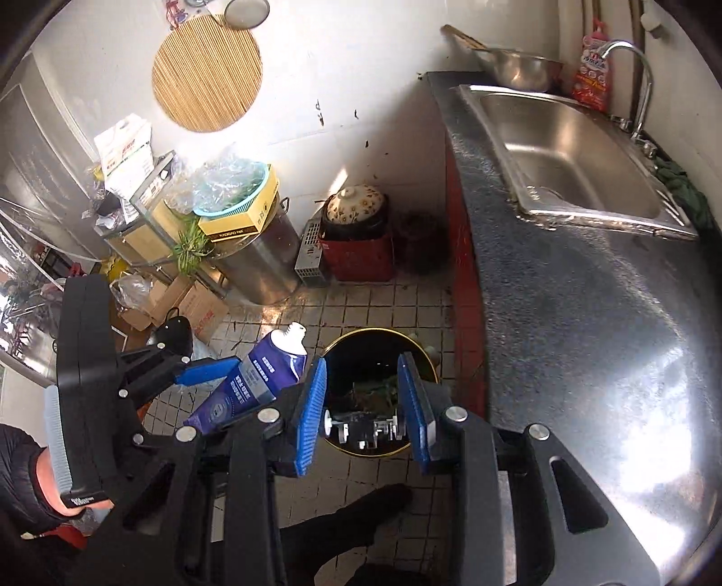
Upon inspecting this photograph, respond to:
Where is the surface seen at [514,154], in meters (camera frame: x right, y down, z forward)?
(0.396, -0.370, 0.577)

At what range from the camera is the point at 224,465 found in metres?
0.061

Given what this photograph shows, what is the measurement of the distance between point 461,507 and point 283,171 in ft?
3.956

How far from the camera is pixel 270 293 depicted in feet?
3.929

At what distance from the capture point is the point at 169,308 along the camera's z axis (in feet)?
3.451

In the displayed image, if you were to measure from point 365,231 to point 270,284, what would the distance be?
19.12 inches

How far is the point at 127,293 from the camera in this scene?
3.552 ft

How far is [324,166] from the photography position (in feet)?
3.339

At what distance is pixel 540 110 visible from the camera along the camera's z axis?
1.538 feet

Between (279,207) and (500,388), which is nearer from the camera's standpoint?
(500,388)

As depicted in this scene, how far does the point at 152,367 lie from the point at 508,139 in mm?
823

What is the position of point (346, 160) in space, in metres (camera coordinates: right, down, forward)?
(-0.065, -0.526, 0.984)

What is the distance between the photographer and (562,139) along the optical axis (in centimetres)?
49.1

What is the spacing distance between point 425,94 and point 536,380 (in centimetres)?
88.8

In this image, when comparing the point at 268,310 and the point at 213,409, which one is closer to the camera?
the point at 213,409

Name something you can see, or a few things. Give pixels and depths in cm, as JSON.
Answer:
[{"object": "black countertop", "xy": [586, 316], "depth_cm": 19.9}, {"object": "clay pot", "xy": [356, 212], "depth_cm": 95.8}, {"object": "round black bin", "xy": [383, 335], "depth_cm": 53.8}, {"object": "steel sink", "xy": [578, 149], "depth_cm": 46.6}, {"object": "tube", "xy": [257, 374], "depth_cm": 19.1}, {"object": "steel drum", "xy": [261, 262], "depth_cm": 104.0}]

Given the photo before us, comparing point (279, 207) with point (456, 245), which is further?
point (279, 207)

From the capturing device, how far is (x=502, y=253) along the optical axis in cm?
25.4
